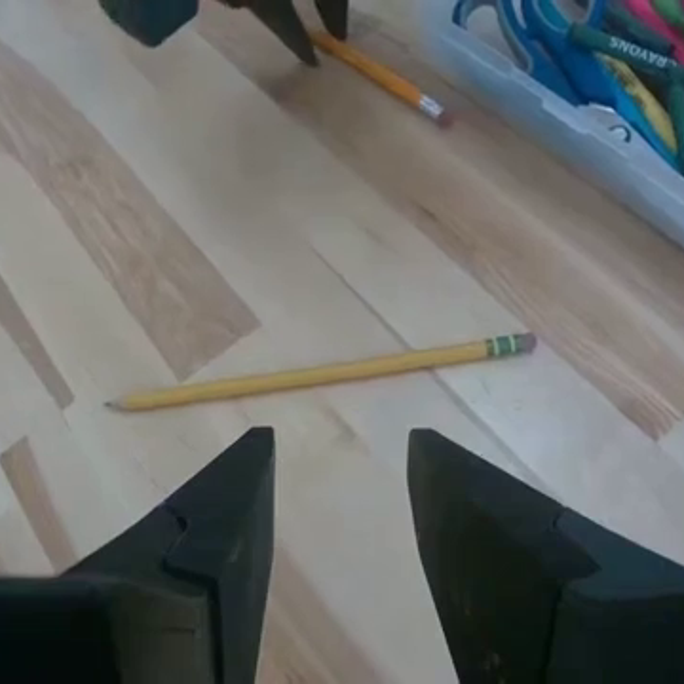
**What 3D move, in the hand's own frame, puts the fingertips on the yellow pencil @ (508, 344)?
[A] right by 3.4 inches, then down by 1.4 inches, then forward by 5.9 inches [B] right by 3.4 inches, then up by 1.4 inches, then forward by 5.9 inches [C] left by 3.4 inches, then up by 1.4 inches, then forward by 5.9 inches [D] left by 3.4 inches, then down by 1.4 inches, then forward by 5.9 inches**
A

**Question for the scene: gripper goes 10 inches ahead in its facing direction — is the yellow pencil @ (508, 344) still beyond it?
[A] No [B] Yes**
A

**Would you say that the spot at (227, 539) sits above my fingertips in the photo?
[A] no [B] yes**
A

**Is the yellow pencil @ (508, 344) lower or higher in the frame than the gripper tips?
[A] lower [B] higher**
B

